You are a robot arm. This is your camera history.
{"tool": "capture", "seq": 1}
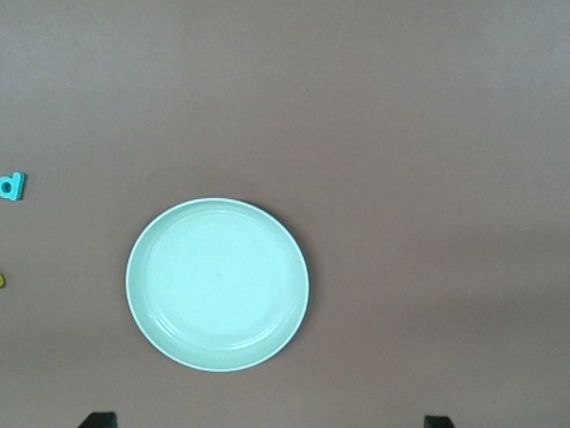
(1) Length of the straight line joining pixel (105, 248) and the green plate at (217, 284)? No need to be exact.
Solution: About 5 in.
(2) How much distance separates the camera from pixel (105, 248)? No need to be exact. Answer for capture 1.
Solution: About 23 in.
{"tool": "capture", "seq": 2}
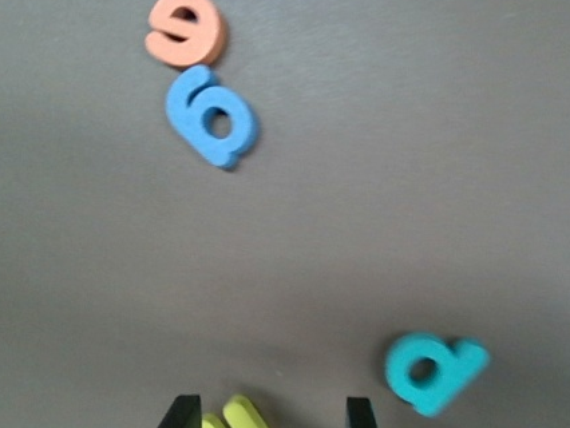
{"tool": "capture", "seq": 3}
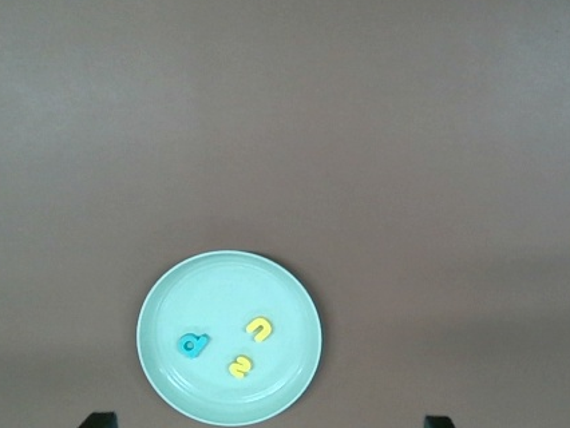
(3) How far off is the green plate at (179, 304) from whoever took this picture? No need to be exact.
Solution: About 22 in.
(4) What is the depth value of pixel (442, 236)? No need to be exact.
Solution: About 22 in.
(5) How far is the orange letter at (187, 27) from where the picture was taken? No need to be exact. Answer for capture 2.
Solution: About 7 in.
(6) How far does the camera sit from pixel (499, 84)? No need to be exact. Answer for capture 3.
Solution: About 21 in.
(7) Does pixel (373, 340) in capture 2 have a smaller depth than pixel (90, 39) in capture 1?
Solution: Yes.
